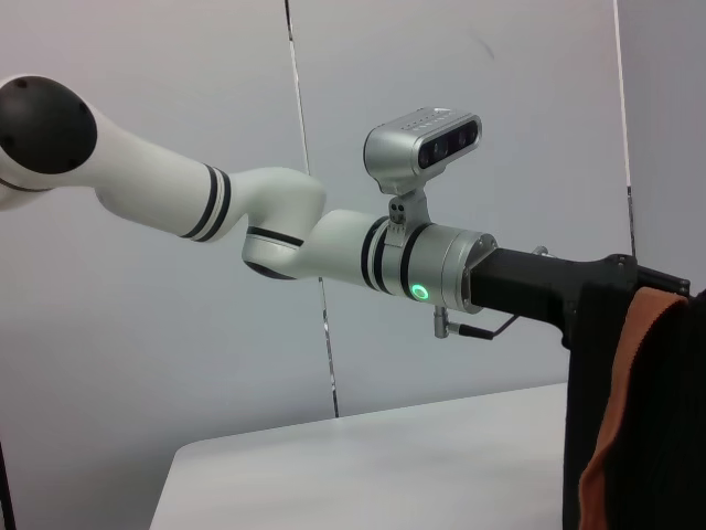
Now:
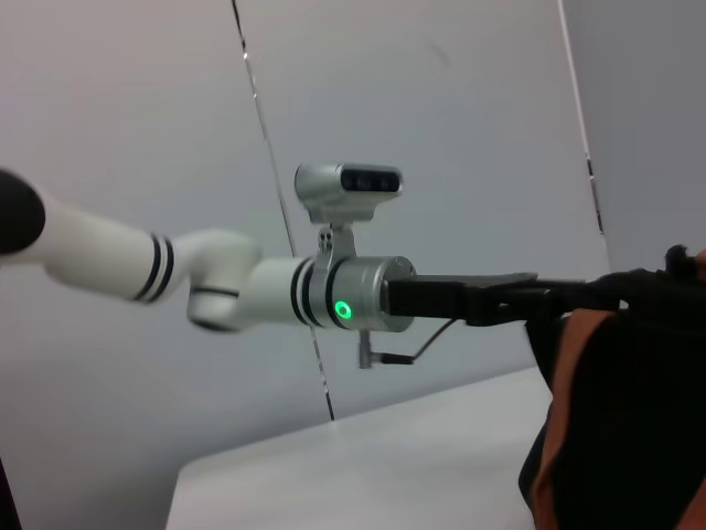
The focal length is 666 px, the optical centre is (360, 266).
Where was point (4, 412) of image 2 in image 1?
[7, 374]
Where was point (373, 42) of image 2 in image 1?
[418, 35]
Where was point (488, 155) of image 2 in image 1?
[524, 161]
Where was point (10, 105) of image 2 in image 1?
[45, 63]
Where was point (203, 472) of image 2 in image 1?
[202, 455]
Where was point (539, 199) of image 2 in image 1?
[573, 212]
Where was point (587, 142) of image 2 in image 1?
[628, 159]
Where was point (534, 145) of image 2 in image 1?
[573, 156]
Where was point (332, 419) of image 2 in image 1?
[338, 416]
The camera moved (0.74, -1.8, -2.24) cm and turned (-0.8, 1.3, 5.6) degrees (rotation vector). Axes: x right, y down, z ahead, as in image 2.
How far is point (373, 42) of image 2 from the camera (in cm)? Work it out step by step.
In image 1: (418, 35)
Lens distortion: small
Without the rotation = (418, 35) rotated by (0.8, -1.3, -5.6) degrees = (380, 21)
Parallax in y = 21 - 42 = -21 px
Pixels from centre = 21 - 266 = -245 px
Depth = (focal length × move down - pixels from centre × move ahead) / parallax = (666 × (-1.8) - (-245) × (-2.24)) / (-21) = (-1198.8 - 548.8) / (-21) = -1747.6 / (-21) = 83.2 cm
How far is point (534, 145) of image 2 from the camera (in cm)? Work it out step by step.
In image 1: (573, 156)
Lens distortion: small
Without the rotation = (573, 156) rotated by (0.8, -1.3, -5.6) degrees = (545, 128)
Parallax in y = 128 - 145 = -17 px
Pixels from centre = 128 - 266 = -138 px
Depth = (focal length × move down - pixels from centre × move ahead) / parallax = (666 × (-1.8) - (-138) × (-2.24)) / (-17) = (-1198.8 - 309.12) / (-17) = -1507.92 / (-17) = 88.7 cm
